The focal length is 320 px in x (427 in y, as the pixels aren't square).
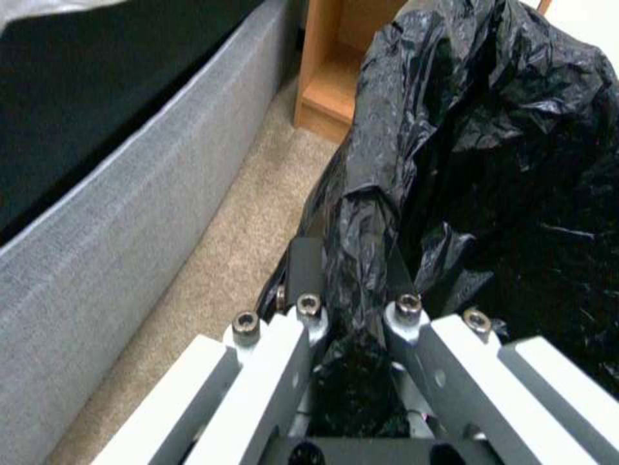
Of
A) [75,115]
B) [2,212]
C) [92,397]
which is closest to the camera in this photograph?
[2,212]

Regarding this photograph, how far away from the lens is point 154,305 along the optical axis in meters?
0.45

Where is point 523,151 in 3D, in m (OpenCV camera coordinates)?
(0.117, -0.033, 0.172)

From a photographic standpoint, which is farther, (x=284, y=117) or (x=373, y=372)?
(x=284, y=117)

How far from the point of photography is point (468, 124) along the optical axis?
17.2cm

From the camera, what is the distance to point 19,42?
8.37 inches

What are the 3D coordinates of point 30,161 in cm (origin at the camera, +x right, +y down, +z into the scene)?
(-23.6, -4.4, 26.3)

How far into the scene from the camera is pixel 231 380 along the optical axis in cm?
8.6

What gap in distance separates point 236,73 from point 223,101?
0.06 metres

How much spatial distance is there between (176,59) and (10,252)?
25.1 centimetres

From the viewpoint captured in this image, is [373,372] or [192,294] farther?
[192,294]

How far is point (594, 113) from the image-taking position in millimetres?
157

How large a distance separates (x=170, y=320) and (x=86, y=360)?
0.12m

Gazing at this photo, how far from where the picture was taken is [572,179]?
0.17 meters

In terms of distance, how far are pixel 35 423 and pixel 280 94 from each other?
2.273ft

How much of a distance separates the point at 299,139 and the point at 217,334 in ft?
1.35

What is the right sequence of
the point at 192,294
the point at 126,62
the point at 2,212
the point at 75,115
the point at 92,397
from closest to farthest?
the point at 2,212, the point at 75,115, the point at 126,62, the point at 92,397, the point at 192,294

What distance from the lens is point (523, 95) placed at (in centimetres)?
16.1

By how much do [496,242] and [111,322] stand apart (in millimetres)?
392

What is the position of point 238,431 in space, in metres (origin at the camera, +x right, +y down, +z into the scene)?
(-0.014, 0.030, 0.063)

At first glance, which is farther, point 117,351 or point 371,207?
point 117,351

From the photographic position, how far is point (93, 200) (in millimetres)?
310

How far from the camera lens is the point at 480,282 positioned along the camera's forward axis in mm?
208
